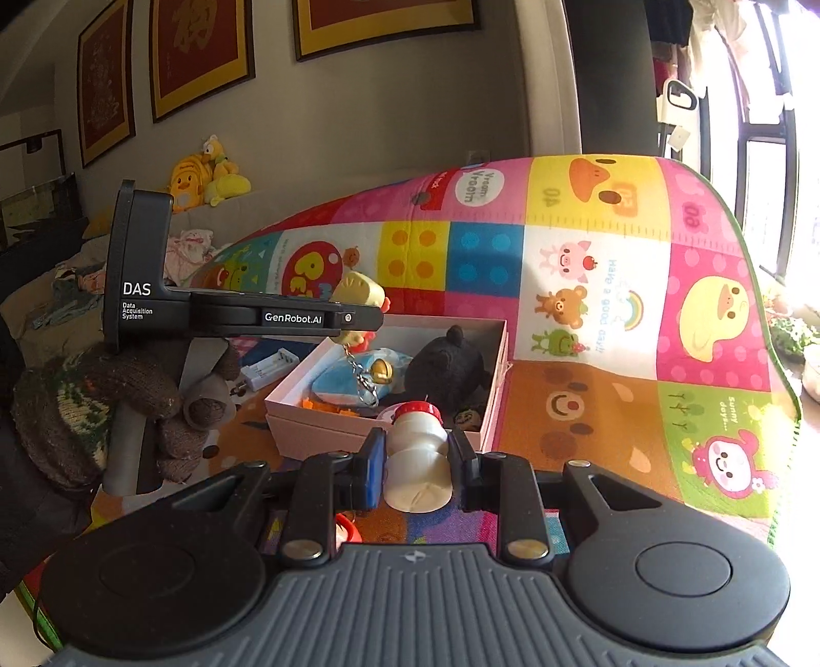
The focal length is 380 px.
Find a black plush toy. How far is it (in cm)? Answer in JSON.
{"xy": [448, 369], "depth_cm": 35.6}
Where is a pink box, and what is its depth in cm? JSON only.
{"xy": [303, 434], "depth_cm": 32.3}
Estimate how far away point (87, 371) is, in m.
0.14
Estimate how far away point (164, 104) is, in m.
1.29
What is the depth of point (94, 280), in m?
1.32
